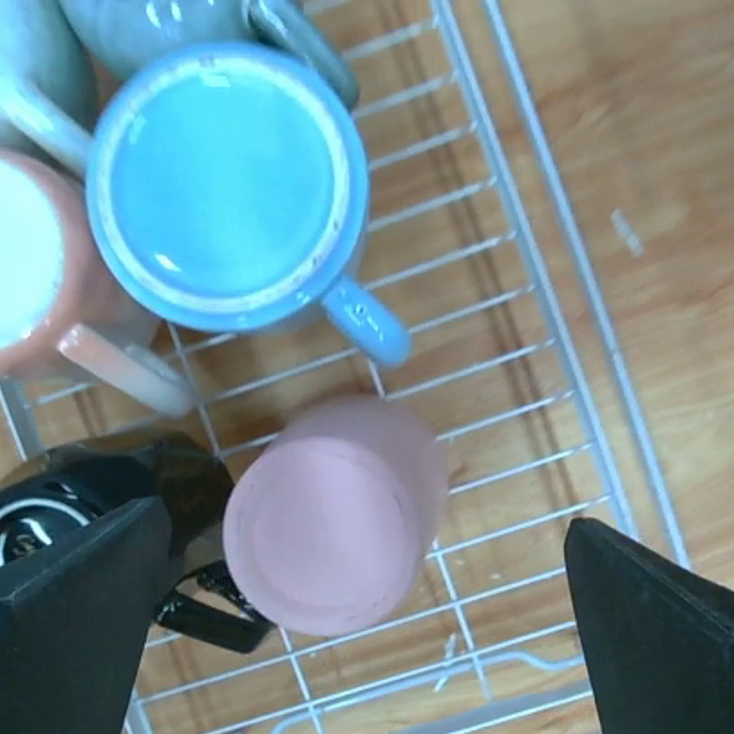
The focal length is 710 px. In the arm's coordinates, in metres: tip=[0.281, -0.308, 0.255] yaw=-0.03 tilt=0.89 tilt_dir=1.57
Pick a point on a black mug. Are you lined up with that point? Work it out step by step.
Black mug: pixel (56, 492)
Going straight down, the gripper lands at: (373, 507)
Offset right in the picture ≈ -0.104 m
Offset up in the picture ≈ 0.001 m
Picture right, in the arm's axes = (cos(yaw), sin(yaw)) = (cos(-0.03), sin(-0.03)) = (1.000, -0.030)
Picture up, in the arm's axes = (-sin(yaw), cos(yaw)) = (0.030, 1.000)
Move = offset right · picture right + offset up · picture up = -0.104 · (1.000, -0.030) + 0.001 · (0.030, 1.000) = (-0.104, 0.004) m
Target = tip + move = (0.281, -0.308) + (-0.104, 0.004) = (0.177, -0.304) m
Length of the move = √((-0.104)² + 0.004²) = 0.104 m
Lined up (within 0.02 m)? 0.104 ≥ 0.02, so no
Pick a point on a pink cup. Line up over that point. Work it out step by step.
Pink cup: pixel (333, 514)
Going straight down, the gripper lands at: (373, 507)
Offset right in the picture ≈ -0.012 m
Offset up in the picture ≈ -0.002 m
Picture right, in the arm's axes = (cos(yaw), sin(yaw)) = (cos(-0.03), sin(-0.03)) = (1.000, -0.030)
Picture up, in the arm's axes = (-sin(yaw), cos(yaw)) = (0.030, 1.000)
Move = offset right · picture right + offset up · picture up = -0.012 · (1.000, -0.030) + (-0.002) · (0.030, 1.000) = (-0.012, -0.002) m
Target = tip + move = (0.281, -0.308) + (-0.012, -0.002) = (0.269, -0.310) m
Length of the move = √((-0.012)² + (-0.002)²) = 0.012 m
Lined up already (within 0.02 m)? 0.012 < 0.02, so yes
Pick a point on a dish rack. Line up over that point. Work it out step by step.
Dish rack: pixel (317, 727)
Going straight down, the gripper lands at: (373, 507)
Offset right in the picture ≈ -0.035 m
Offset up in the picture ≈ -0.137 m
Picture right, in the arm's axes = (cos(yaw), sin(yaw)) = (cos(-0.03), sin(-0.03)) = (1.000, -0.030)
Picture up, in the arm's axes = (-sin(yaw), cos(yaw)) = (0.030, 1.000)
Move = offset right · picture right + offset up · picture up = -0.035 · (1.000, -0.030) + (-0.137) · (0.030, 1.000) = (-0.039, -0.136) m
Target = tip + move = (0.281, -0.308) + (-0.039, -0.136) = (0.242, -0.444) m
Length of the move = √((-0.039)² + (-0.136)²) = 0.141 m
Lined up already (within 0.02 m)? 0.141 ≥ 0.02, so no
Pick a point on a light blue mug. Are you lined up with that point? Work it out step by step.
Light blue mug: pixel (225, 158)
Going straight down, the gripper lands at: (373, 507)
Offset right in the picture ≈ -0.057 m
Offset up in the picture ≈ 0.119 m
Picture right, in the arm's axes = (cos(yaw), sin(yaw)) = (cos(-0.03), sin(-0.03)) = (1.000, -0.030)
Picture up, in the arm's axes = (-sin(yaw), cos(yaw)) = (0.030, 1.000)
Move = offset right · picture right + offset up · picture up = -0.057 · (1.000, -0.030) + 0.119 · (0.030, 1.000) = (-0.053, 0.121) m
Target = tip + move = (0.281, -0.308) + (-0.053, 0.121) = (0.228, -0.187) m
Length of the move = √((-0.053)² + 0.121²) = 0.132 m
Lined up (within 0.02 m)? 0.132 ≥ 0.02, so no
